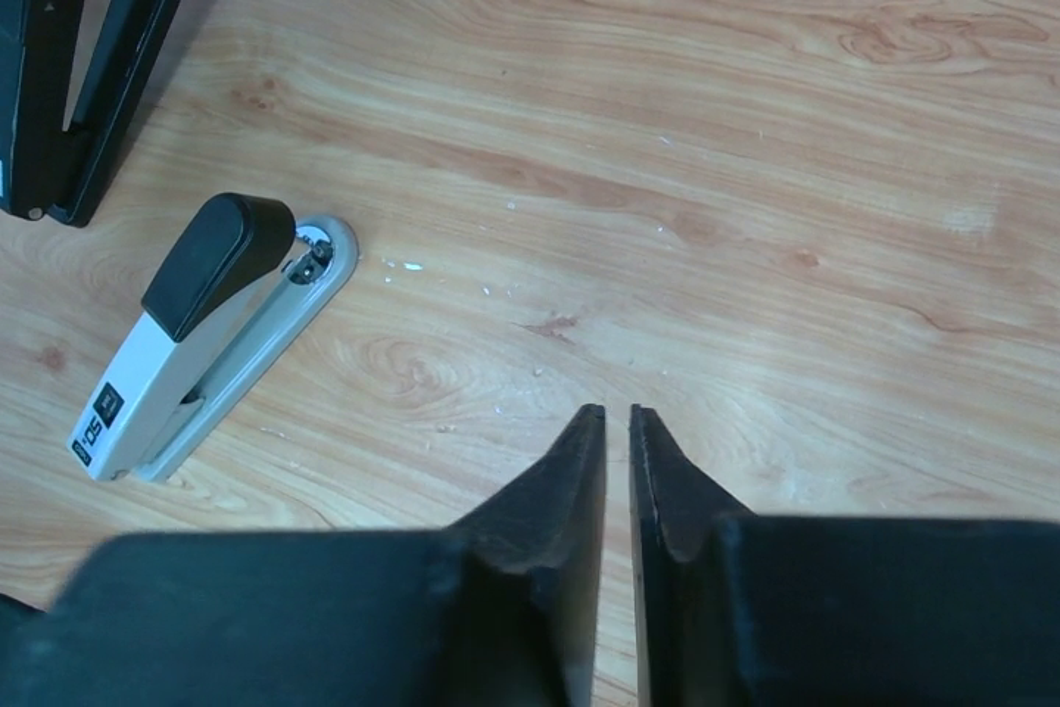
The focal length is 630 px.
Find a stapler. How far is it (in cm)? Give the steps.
Pixel: (231, 302)
Endpoints: (79, 459), (295, 221)
Span in the image = √((295 − 79)² + (459 − 221)²) = 321 px
Real span ≈ 14.1 cm
Distance from the camera = focal length × real span / span in the image = 630 × 14.1 / 321 = 27.7 cm
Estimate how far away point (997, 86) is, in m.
0.260
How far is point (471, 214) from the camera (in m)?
0.290
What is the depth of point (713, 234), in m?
0.272
